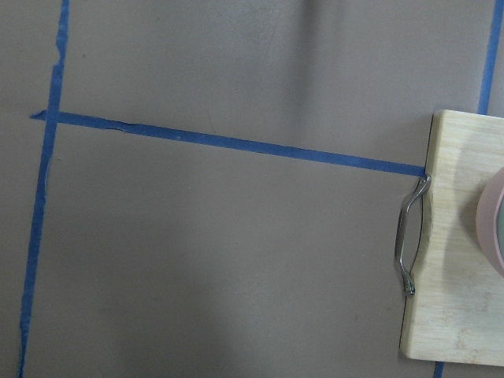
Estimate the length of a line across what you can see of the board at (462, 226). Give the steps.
True size ~ 23.6 cm
Edges: (451, 361), (472, 114)
Apparent size = sqrt((472 - 451)**2 + (361 - 114)**2) = 248 px
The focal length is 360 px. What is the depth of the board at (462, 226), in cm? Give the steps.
Depth = focal length * true size / apparent size = 360 * 23.6 / 248 = 34.3 cm
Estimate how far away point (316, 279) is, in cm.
35.1
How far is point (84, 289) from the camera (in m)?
0.335
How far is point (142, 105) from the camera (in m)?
0.332
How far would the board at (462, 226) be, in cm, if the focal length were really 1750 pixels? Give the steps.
Depth = focal length * true size / apparent size = 1750 * 23.6 / 248 = 166.5 cm
